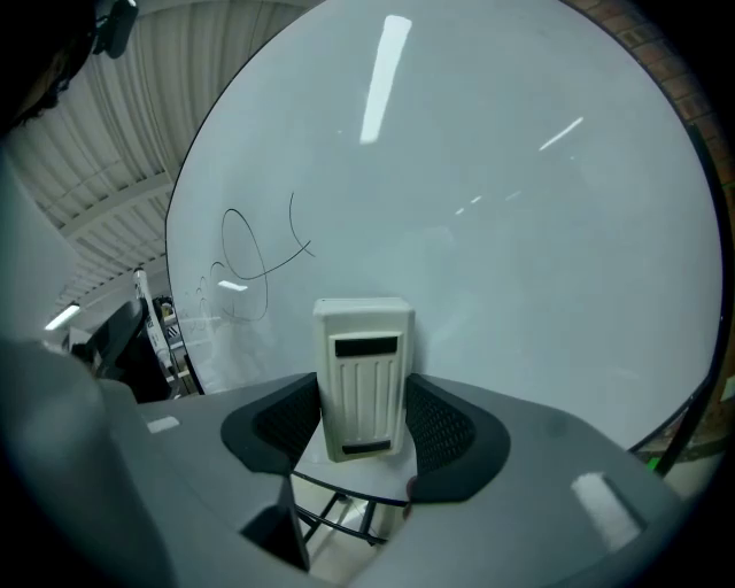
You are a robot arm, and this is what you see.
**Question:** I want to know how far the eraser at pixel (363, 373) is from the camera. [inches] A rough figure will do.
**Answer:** The depth is 4in.

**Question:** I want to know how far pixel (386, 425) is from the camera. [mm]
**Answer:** Close to 98mm.

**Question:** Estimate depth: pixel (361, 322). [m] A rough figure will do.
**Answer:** It's about 0.09m away.

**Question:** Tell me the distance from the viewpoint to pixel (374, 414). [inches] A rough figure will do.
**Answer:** Approximately 4in.

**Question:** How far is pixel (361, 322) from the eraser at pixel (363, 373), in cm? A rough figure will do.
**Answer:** Around 3cm, point to point.

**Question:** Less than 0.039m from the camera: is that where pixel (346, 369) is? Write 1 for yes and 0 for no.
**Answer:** 0

